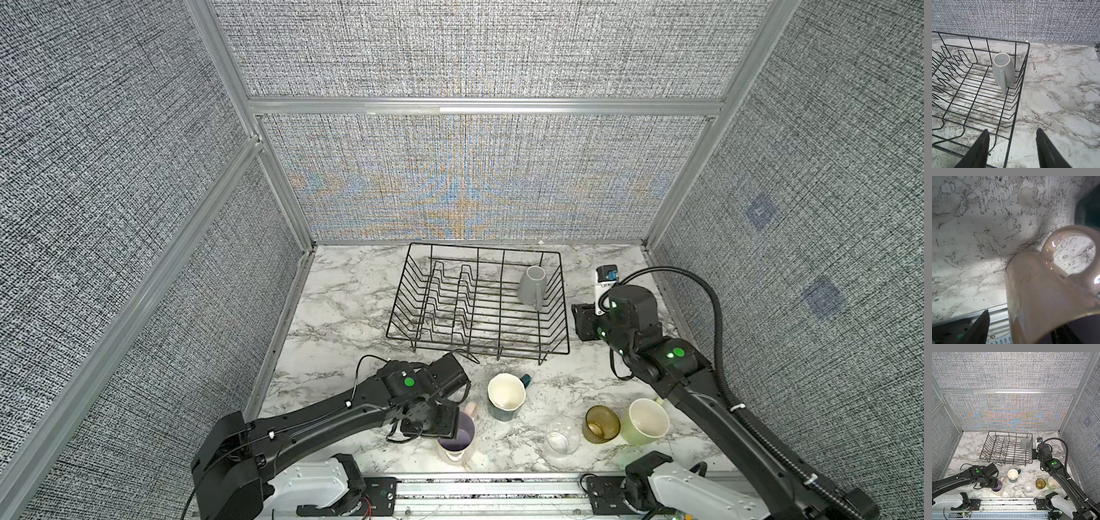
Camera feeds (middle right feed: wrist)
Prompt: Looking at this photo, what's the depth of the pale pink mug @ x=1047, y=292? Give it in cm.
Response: Somewhere near 7.0 centimeters.

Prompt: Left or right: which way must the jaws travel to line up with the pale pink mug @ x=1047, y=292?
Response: Right, as far as I can tell.

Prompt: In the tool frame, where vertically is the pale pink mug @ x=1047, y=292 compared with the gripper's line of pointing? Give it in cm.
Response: Estimate: 3.7 centimeters up.

